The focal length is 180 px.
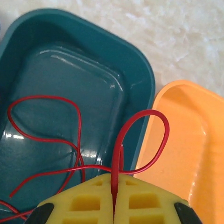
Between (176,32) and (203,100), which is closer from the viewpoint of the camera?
(203,100)

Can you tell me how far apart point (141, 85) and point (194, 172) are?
0.182 m

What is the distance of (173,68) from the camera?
0.309 m

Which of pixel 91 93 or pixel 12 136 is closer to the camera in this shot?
pixel 12 136

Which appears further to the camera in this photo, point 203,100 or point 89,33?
point 203,100

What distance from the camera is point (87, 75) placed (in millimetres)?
254

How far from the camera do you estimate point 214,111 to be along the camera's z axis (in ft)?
0.921

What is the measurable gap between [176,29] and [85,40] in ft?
0.602

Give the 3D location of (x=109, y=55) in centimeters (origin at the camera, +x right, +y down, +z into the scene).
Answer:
(-0.3, -7.1, 23.3)

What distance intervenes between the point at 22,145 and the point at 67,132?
0.185 ft

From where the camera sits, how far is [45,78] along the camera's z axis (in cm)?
23.4

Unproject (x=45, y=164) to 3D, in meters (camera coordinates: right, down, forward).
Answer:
(-0.084, 0.066, 0.227)

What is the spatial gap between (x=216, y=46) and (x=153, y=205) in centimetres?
37.2

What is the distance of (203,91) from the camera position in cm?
24.3

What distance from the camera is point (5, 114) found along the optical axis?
21.3 cm

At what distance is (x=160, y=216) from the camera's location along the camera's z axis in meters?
0.057

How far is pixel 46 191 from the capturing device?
225 millimetres

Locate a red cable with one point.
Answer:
(115, 159)
